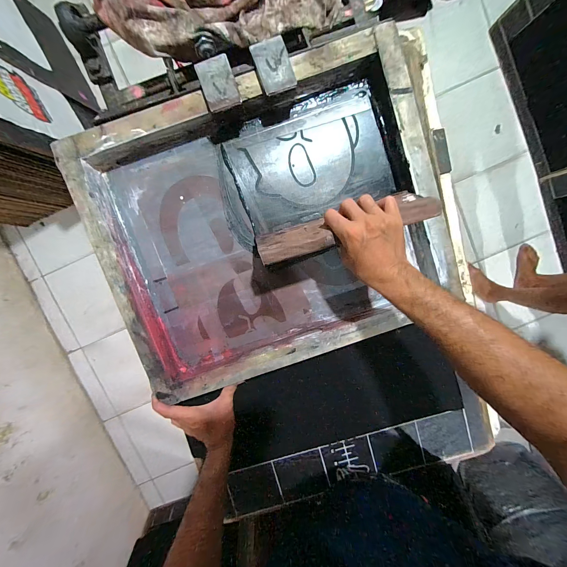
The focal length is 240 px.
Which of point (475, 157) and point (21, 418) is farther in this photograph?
point (475, 157)

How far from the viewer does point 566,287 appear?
2.792ft

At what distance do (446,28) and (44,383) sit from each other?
2421mm

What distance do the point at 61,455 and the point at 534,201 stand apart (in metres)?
2.506

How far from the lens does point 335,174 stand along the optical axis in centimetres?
44.2

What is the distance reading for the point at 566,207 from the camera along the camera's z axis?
110.0cm

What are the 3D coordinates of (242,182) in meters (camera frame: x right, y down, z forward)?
(-0.073, -0.181, 0.438)

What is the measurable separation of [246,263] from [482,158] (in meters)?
1.357

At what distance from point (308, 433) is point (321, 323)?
0.238 meters

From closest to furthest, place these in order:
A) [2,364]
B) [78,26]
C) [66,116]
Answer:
[78,26] < [66,116] < [2,364]

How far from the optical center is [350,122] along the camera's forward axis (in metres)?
0.431

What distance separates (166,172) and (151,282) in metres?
0.199

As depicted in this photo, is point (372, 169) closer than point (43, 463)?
Yes

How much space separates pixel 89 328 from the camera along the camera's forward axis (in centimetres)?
131.5

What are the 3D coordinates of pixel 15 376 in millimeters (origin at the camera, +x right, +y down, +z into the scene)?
(-1145, 396, 1042)

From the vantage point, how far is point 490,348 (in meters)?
0.263

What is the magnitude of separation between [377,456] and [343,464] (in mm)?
70

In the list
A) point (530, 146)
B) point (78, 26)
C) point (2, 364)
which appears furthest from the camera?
point (530, 146)

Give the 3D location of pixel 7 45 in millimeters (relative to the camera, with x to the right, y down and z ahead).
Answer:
(-909, -783, 804)

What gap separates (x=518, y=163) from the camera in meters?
1.158

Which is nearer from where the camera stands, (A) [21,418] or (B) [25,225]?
(A) [21,418]

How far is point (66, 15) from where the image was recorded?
1.244 ft

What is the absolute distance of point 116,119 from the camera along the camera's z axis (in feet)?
1.275
